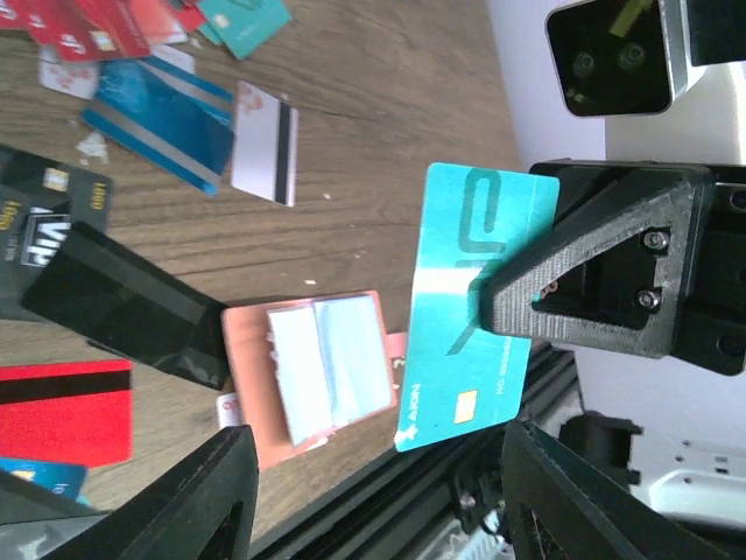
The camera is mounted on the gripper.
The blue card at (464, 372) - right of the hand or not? yep
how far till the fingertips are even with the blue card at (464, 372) roughly 4.7 cm
